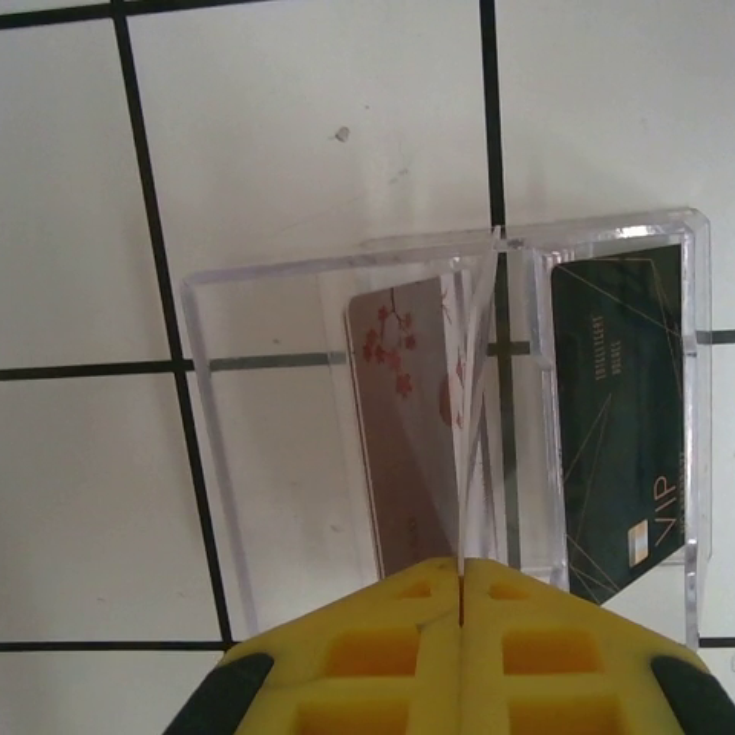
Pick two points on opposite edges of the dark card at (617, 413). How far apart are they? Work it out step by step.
Actual span ≈ 8.4 cm
Edge pixels: (616, 255), (620, 588)
Apparent span = sqrt((620 - 616)^2 + (588 - 255)^2) = 333 px
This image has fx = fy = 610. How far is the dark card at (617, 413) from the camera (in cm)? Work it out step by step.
Depth = focal length * actual span / apparent span = 610 * 8.4 / 333 = 15.4 cm
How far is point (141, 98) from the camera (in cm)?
16.8
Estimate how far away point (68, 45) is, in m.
0.167
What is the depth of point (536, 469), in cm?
18.1
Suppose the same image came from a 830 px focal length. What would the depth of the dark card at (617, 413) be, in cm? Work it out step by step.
Depth = focal length * actual span / apparent span = 830 * 8.4 / 333 = 20.9 cm
